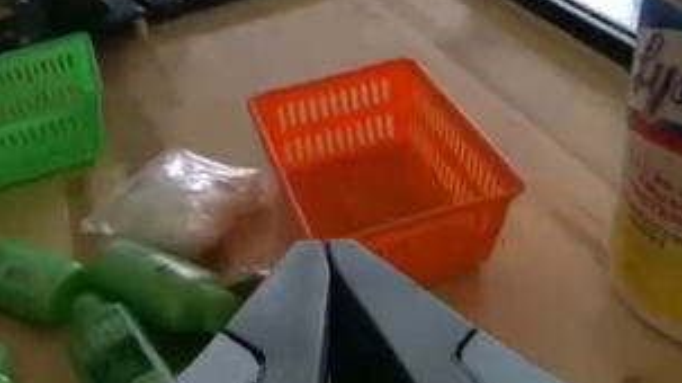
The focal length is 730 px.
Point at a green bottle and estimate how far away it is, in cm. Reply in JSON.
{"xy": [122, 368], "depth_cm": 33.3}
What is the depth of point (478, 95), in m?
0.525
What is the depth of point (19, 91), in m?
0.582
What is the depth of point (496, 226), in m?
0.364
